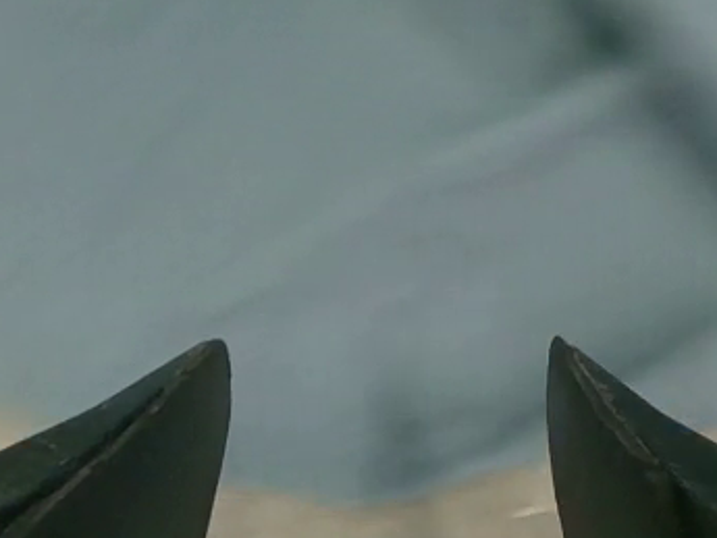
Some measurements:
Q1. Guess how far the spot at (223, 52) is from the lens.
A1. 10.0 inches

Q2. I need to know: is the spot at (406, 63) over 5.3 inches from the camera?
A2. Yes

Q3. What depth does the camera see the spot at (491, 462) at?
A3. 11.2 inches

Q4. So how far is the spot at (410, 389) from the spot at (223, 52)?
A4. 4.9 inches

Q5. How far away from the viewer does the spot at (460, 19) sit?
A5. 10.2 inches

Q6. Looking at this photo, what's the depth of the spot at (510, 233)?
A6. 10.7 inches

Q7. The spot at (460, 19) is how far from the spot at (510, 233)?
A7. 2.8 inches

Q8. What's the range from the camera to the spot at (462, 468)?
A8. 11.2 inches

